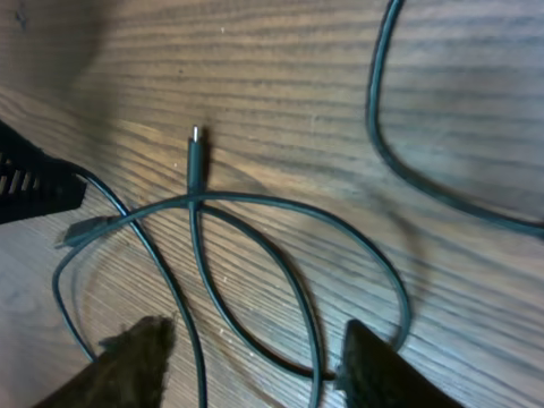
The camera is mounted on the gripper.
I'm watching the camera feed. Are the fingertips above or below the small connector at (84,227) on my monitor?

below

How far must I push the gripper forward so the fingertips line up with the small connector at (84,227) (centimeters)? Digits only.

14

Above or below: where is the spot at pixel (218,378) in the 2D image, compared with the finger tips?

below

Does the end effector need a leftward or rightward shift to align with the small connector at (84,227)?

left

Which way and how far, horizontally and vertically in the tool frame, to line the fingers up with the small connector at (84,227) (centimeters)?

left 12, down 5

